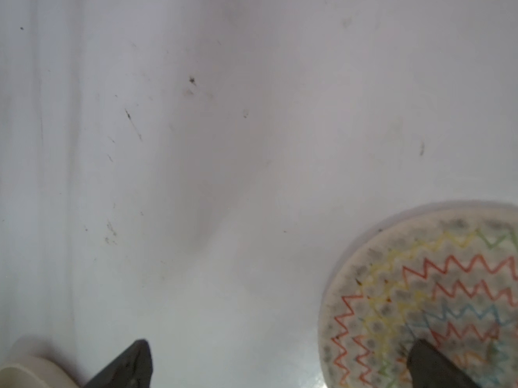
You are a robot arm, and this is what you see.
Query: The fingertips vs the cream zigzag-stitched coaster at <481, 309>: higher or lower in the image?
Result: lower
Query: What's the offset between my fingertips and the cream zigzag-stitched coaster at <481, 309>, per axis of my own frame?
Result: 73 millimetres to the right; 15 millimetres up; 5 millimetres forward
